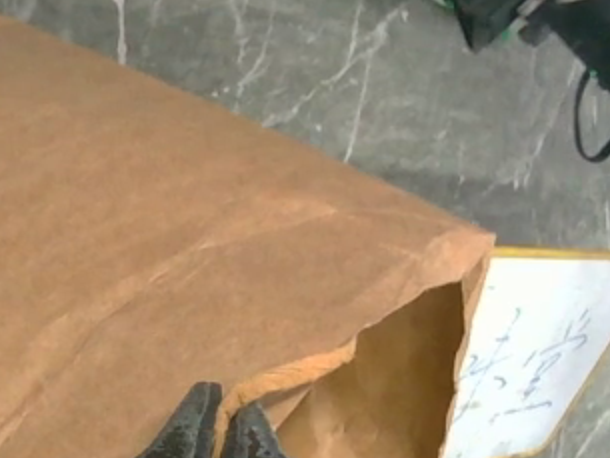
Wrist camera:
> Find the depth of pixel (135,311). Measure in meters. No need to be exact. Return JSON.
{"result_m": 0.18}
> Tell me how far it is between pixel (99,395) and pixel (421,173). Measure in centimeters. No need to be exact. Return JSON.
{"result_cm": 54}
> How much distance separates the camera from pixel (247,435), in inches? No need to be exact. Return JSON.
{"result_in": 4}
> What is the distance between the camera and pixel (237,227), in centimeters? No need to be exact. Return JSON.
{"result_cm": 20}
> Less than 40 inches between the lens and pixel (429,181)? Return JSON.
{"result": true}
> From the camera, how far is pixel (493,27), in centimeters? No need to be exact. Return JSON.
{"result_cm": 45}
